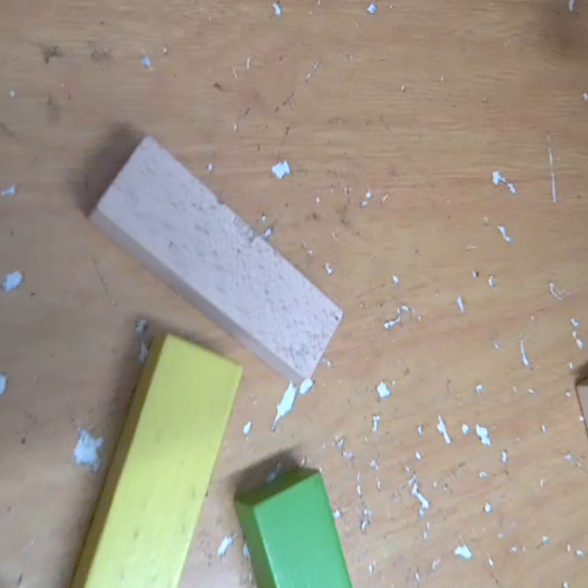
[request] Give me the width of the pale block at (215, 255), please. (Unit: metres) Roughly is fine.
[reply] About 0.03 m
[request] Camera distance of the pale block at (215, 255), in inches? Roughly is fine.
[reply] About 8 in
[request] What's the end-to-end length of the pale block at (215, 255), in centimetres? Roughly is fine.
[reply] About 9 cm
